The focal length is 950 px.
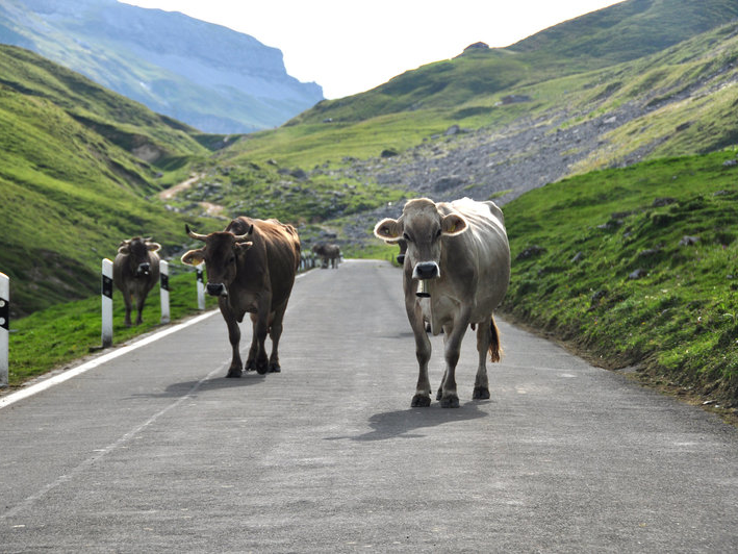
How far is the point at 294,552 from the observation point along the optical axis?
4.88 metres

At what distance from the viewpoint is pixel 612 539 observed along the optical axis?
5112mm

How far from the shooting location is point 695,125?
7344cm

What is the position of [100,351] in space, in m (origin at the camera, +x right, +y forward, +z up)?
(-4.59, 16.15, -1.27)

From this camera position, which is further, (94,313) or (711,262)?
(94,313)

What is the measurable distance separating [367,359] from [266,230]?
2.53 meters

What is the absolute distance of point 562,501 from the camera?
5.94 meters

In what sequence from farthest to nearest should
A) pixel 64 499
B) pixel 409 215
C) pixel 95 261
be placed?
pixel 95 261 > pixel 409 215 > pixel 64 499

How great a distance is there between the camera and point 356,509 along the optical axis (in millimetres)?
5742

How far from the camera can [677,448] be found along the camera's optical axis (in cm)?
780

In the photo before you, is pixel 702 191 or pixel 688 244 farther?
pixel 702 191

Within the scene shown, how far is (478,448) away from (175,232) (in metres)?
72.0

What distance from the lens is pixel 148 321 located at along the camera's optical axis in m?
23.2

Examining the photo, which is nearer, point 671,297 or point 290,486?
point 290,486

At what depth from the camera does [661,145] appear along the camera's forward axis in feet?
240

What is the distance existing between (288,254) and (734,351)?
267 inches

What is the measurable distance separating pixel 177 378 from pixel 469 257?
178 inches

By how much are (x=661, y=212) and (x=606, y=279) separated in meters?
4.59

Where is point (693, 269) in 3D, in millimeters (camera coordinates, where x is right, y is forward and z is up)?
(6439, 18782, 155)

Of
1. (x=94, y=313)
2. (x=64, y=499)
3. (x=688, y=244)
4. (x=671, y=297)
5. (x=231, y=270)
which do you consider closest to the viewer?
(x=64, y=499)

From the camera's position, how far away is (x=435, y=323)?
1034 cm

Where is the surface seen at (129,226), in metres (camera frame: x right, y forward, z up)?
(-19.29, 76.09, 4.07)

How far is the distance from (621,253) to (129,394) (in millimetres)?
15587
